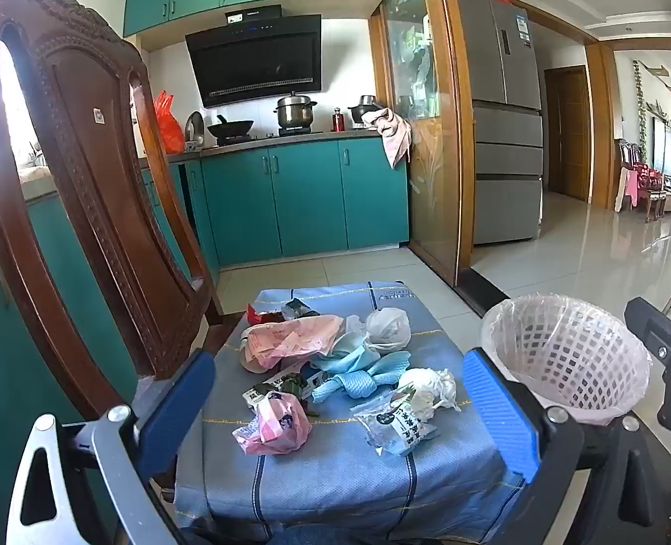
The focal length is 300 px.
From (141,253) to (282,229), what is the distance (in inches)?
60.08

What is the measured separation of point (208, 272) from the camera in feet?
1.852

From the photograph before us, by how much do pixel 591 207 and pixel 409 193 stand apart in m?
3.109

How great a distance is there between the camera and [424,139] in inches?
60.55

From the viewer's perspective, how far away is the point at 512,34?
4.316 feet

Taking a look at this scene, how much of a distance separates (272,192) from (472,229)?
1179 mm

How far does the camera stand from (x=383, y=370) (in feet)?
1.259

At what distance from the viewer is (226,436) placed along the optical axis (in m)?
0.323

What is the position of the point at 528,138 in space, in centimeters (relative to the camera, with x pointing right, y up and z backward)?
(133.8, 92.1, -163.7)

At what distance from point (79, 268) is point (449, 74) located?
1461mm

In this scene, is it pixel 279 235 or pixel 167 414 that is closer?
pixel 167 414

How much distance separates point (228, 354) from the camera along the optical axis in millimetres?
469

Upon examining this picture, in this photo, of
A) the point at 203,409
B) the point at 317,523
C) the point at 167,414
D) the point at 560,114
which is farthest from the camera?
the point at 560,114

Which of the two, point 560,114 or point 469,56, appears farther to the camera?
point 560,114

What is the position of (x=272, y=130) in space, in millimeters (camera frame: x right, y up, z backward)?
(-460, 1019, -1990)

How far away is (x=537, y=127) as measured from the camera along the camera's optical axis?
1.610 metres

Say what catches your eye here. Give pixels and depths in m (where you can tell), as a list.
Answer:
- clear printed snack wrapper (397,425)
- white balled bag (389,326): 0.419 m
- crumpled pink plastic bag (275,425): 0.282 m
- carved dark wooden chair (78,185)
- blue-grey striped cloth (330,472): 0.272 m
- pink printed wrapper (290,338): 0.389 m

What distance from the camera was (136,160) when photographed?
36.2 centimetres
